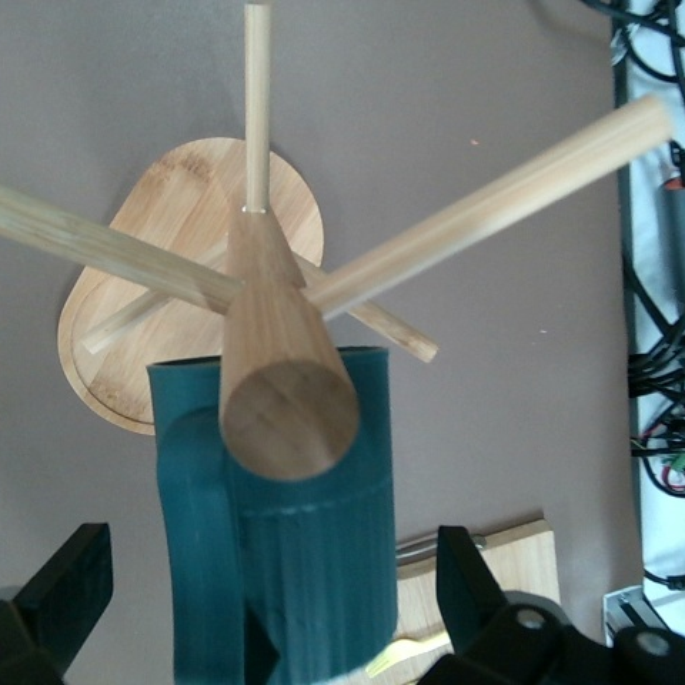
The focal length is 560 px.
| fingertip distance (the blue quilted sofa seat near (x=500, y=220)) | Not in view. |
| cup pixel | (x=271, y=571) |
